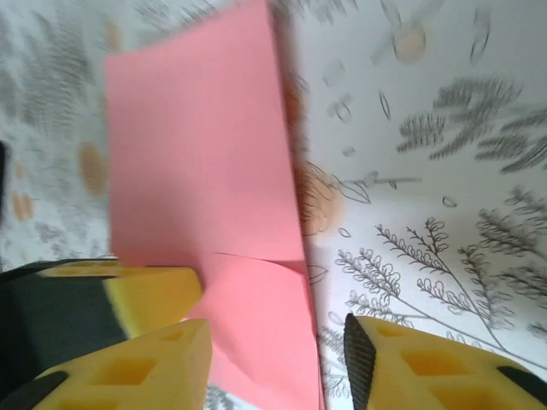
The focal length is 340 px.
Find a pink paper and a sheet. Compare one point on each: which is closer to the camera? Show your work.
Pink paper: at (203, 198), depth: about 15.2 cm
Sheet: at (422, 85), depth: about 9.8 cm
Depths: 9.8 < 15.2
Closer: sheet
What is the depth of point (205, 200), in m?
0.15
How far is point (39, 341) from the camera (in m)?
0.12
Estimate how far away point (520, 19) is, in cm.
8.2
